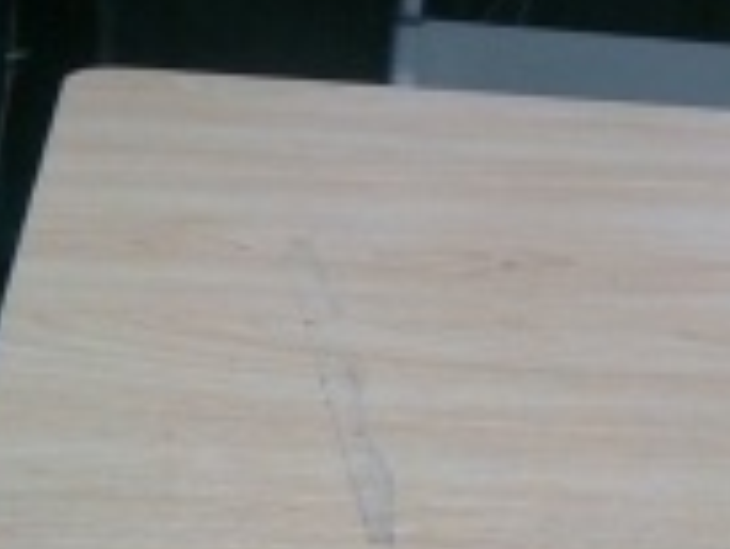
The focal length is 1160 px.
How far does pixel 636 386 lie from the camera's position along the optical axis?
0.958 feet

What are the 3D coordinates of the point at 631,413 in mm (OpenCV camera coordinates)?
(65, 34, 281)

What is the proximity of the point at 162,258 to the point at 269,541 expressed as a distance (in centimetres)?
12.8

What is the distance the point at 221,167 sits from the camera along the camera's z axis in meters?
0.396

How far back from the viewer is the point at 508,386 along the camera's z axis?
28.5 cm

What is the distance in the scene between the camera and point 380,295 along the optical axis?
12.77 inches

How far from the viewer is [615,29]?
1.362 m

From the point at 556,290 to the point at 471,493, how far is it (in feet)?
0.357

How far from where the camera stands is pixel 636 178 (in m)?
0.431

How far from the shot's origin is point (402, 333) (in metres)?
0.304

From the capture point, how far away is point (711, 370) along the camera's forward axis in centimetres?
30.4

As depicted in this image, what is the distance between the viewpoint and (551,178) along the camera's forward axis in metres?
0.421

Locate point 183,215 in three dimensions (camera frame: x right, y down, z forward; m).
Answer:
(-0.055, -0.017, 0.357)

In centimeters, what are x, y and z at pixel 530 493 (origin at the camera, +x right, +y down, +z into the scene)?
(3.5, 4.7, 24.6)

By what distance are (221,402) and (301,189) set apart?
13.5 cm

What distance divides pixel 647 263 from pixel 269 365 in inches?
5.48
